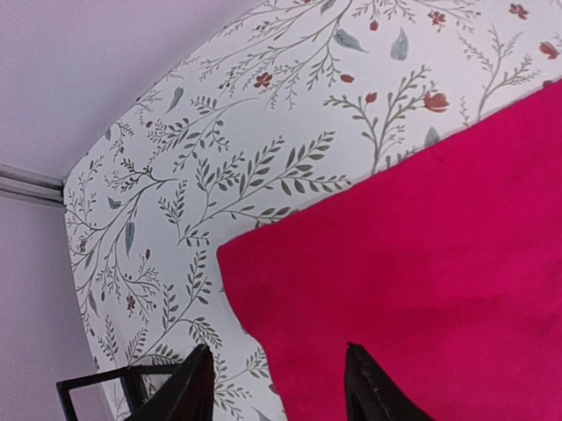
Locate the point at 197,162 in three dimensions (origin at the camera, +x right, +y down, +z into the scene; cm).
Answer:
(-6.4, -3.5, 23.0)

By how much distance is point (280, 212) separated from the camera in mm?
193

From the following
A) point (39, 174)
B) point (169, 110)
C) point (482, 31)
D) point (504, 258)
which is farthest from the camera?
point (39, 174)

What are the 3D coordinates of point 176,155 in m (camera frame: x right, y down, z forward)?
(-0.086, -0.043, 0.241)

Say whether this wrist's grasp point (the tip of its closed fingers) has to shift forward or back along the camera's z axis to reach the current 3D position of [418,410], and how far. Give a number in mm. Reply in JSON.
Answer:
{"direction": "back", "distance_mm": 39}

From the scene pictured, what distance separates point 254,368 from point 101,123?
0.309 metres

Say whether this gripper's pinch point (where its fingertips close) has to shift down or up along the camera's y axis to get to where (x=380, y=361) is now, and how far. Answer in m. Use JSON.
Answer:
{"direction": "down", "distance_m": 0.038}

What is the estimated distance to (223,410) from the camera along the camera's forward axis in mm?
185

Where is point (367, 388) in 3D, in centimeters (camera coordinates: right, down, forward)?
(2.4, 4.8, 6.7)

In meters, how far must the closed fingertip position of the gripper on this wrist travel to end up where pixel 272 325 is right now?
0.090

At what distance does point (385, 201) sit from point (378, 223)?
0.044 ft

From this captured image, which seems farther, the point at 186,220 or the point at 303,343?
the point at 186,220

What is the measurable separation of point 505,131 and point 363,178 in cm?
9.5

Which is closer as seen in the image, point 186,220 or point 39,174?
point 186,220

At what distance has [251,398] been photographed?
17.8cm

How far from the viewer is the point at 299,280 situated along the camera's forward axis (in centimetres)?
17.9

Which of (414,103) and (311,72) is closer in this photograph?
(414,103)

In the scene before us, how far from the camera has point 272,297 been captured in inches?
7.24

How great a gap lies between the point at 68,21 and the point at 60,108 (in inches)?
4.25

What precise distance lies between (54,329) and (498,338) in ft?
1.407

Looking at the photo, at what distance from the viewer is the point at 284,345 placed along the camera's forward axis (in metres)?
0.175

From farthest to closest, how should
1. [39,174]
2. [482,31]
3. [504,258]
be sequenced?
[39,174] → [482,31] → [504,258]

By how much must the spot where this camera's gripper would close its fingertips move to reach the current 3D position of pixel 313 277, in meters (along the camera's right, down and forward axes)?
(0.021, -0.009, 0.082)

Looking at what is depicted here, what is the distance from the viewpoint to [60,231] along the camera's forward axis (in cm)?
35.0

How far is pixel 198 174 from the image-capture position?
8.94 inches

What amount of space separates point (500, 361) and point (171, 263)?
23.7cm

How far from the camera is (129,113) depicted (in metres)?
0.285
